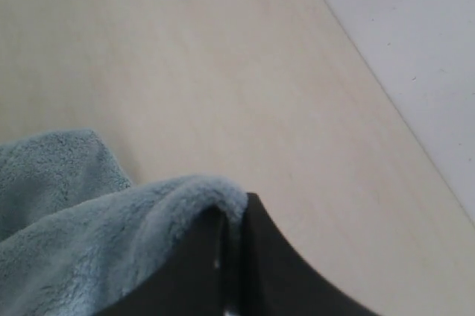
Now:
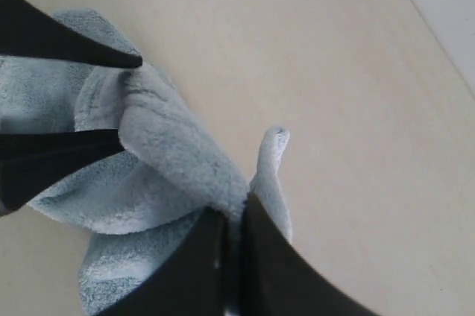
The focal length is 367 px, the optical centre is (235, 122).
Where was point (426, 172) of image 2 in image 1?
[434, 302]
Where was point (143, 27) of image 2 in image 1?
[140, 137]
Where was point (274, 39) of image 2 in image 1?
[276, 153]
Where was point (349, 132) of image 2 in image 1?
[356, 258]
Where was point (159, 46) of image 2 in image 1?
[157, 158]
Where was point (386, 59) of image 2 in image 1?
[385, 177]
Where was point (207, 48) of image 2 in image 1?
[209, 160]
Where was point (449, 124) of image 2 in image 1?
[450, 247]
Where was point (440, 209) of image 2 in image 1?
out of view
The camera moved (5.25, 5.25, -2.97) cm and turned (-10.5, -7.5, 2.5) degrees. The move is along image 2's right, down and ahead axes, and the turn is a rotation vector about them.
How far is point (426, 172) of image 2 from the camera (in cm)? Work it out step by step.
In image 1: (434, 302)
Lens distortion: small
With the camera's turn undone = (434, 302) rotated by (10.5, 7.5, -2.5) degrees = (491, 226)
Shift in x = 491 − 426 = 65 px
Pixels from centre = 491 − 235 = 256 px
Depth = (focal length × move right − pixels from centre × move ahead) ÷ shift = (367 × 5.25 − 256 × (-2.97)) ÷ 65 = (1926.75 − (-760.32)) ÷ 65 = 2687.07 ÷ 65 = 41.3 cm
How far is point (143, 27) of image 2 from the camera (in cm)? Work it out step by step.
In image 1: (140, 137)
Lens distortion: small
With the camera's turn undone = (140, 137) rotated by (10.5, 7.5, -2.5) degrees = (189, 73)
Shift in x = 189 − 143 = 46 px
Pixels from centre = 189 − 235 = -46 px
Depth = (focal length × move right − pixels from centre × move ahead) ÷ shift = (367 × 5.25 − (-46) × (-2.97)) ÷ 46 = (1926.75 − 136.62) ÷ 46 = 1790.13 ÷ 46 = 38.9 cm
